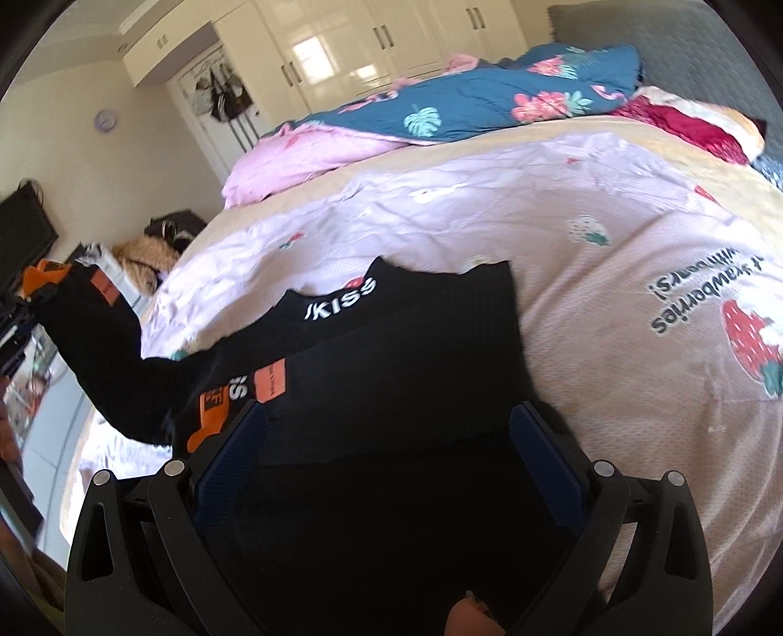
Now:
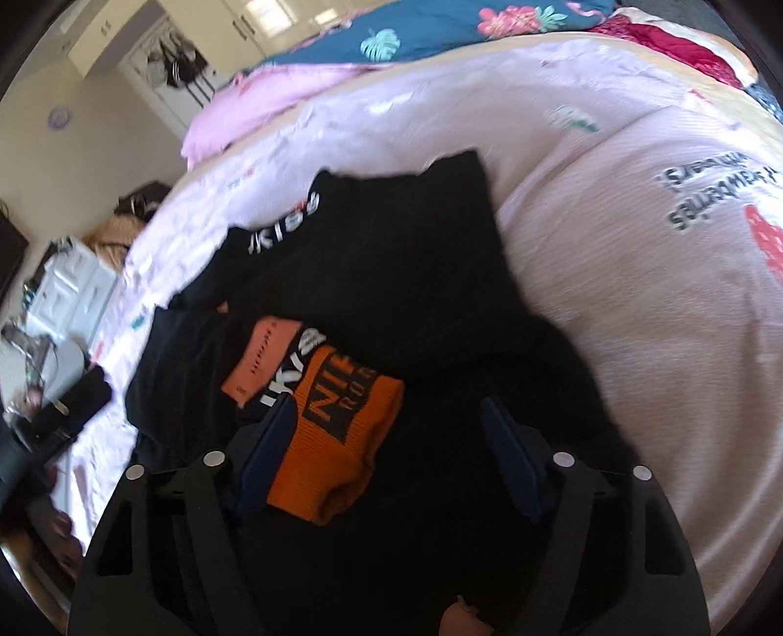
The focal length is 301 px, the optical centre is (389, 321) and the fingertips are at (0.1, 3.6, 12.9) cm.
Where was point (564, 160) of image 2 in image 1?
[578, 272]
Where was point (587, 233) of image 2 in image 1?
[588, 336]
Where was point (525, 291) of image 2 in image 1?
[535, 383]
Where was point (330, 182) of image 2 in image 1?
[385, 270]
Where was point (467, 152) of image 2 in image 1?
[502, 262]
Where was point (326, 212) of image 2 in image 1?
[380, 297]
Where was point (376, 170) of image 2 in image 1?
[422, 262]
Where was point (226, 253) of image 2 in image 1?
[282, 313]
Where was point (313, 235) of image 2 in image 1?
[368, 316]
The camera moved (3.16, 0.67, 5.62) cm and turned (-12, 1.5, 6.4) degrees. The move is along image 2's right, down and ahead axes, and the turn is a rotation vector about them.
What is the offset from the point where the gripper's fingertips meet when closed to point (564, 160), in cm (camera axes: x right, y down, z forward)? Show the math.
Same point in image 1: (578, 272)
Lens distortion: too large to triangulate
Estimated depth ≈ 17.5 cm
Right of the camera ≈ 13.3 cm
Down from the camera ≈ -12.2 cm
Offset = (right, down, depth) − fingertips = (13.3, -12.2, 17.5) − (0.1, 3.6, 12.9) = (13.2, -15.8, 4.6) cm
Between the fingers? no
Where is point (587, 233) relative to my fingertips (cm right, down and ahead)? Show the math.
Same point in image 1: (588, 336)
Lens distortion: too large to triangulate
Estimated depth ≈ 15.0 cm
Right of the camera ≈ 12.2 cm
Down from the camera ≈ -5.4 cm
Offset = (right, down, depth) − fingertips = (12.2, -5.4, 15.0) − (0.1, 3.6, 12.9) = (12.1, -9.0, 2.1) cm
Between the fingers? no
